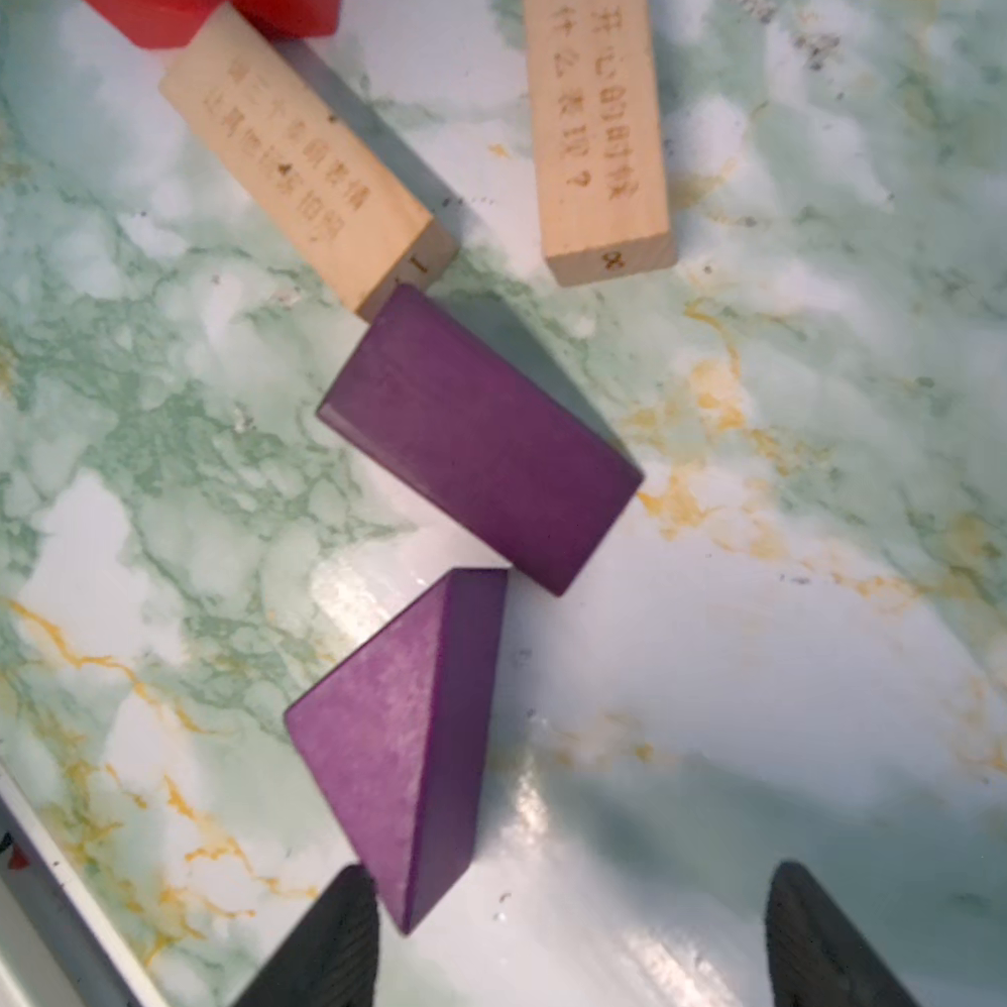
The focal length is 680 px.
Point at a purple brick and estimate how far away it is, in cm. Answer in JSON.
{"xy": [431, 406], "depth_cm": 13.0}
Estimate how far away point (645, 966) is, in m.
0.129
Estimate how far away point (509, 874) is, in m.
0.136
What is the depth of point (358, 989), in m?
0.082
